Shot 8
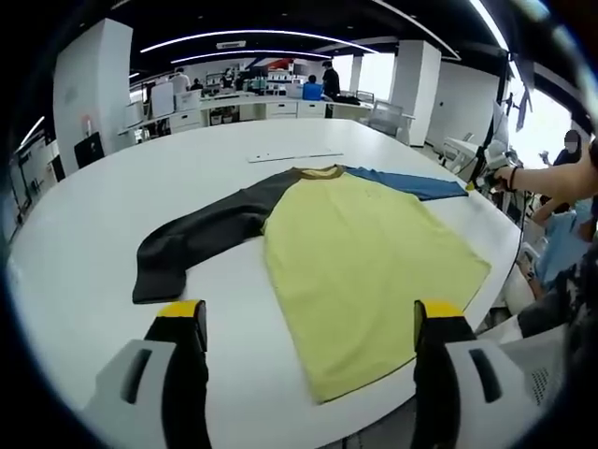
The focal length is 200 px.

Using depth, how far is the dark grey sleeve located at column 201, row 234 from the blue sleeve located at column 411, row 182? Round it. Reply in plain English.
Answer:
The real-world distance between the dark grey sleeve located at column 201, row 234 and the blue sleeve located at column 411, row 182 is approximately 51 cm.
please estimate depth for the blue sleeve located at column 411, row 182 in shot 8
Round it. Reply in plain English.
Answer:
The blue sleeve located at column 411, row 182 in shot 8 sits 48 cm from the camera.
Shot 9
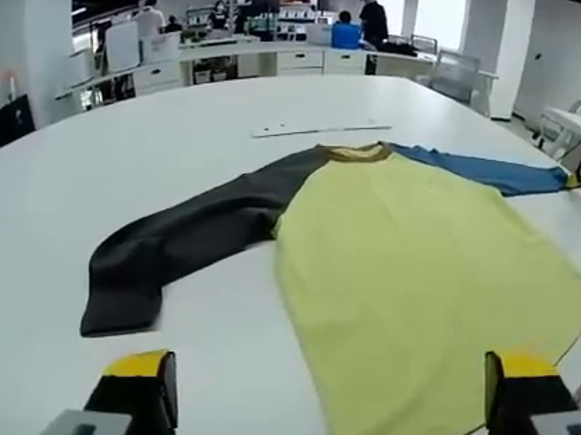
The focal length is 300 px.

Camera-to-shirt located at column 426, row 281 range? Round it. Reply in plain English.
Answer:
In this image, the depth of the shirt located at column 426, row 281 is roughly 25 cm.
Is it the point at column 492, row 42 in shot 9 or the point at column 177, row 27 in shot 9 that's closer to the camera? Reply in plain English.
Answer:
Comparing the point at column 492, row 42 in shot 9 and the point at column 177, row 27 in shot 9, the smaller distance from the camera belongs to the point at column 492, row 42 in shot 9.
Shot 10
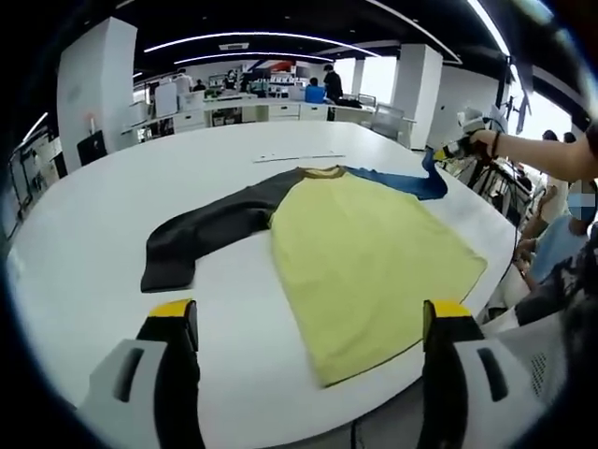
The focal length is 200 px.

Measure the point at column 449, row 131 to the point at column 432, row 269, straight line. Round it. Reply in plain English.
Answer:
The straight-line distance between the point at column 449, row 131 and the point at column 432, row 269 is 521 cm.
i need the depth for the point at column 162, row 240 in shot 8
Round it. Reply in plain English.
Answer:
The scene depth at the point at column 162, row 240 in shot 8 is 24 cm.
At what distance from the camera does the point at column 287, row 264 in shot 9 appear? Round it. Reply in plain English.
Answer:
In camera coordinates, the point at column 287, row 264 in shot 9 has a depth of 28 cm.
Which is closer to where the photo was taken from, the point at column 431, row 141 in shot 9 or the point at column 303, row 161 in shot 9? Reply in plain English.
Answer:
Checking the point at column 431, row 141 in shot 9 against the point at column 303, row 161 in shot 9, the one with less depth is the point at column 303, row 161 in shot 9.
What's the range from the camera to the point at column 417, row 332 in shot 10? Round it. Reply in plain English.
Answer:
From where the picture was taken, the point at column 417, row 332 in shot 10 is about 18 cm away.
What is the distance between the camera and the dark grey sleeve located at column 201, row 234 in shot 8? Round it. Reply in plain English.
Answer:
From the lens, the dark grey sleeve located at column 201, row 234 in shot 8 is about 27 cm away.
